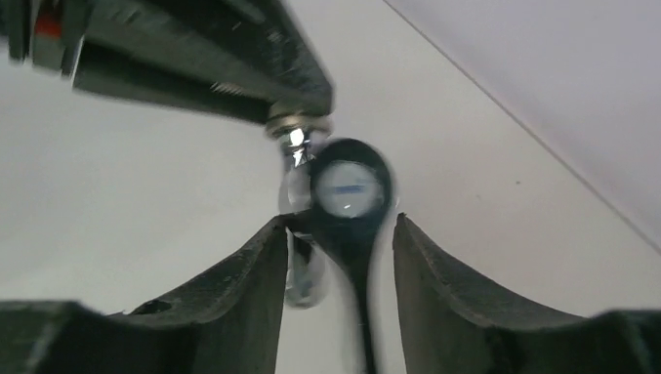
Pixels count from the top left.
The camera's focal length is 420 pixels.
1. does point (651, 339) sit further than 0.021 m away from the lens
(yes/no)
yes
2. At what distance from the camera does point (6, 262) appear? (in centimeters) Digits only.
36.3
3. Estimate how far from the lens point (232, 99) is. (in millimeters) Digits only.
159
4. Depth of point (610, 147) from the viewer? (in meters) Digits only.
0.578
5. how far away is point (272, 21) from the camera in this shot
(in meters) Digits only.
0.141
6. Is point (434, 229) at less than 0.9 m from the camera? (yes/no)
yes
